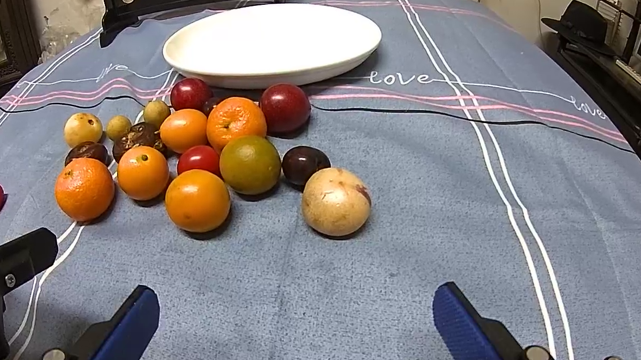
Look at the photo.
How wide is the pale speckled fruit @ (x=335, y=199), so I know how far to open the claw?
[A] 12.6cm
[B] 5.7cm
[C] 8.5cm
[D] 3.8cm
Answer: D
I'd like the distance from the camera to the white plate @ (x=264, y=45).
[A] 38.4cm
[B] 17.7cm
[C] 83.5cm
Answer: A
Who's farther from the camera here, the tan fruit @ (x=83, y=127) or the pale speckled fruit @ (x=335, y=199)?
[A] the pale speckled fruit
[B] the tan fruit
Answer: B
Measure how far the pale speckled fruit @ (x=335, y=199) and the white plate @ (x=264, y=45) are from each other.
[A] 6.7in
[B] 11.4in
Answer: B
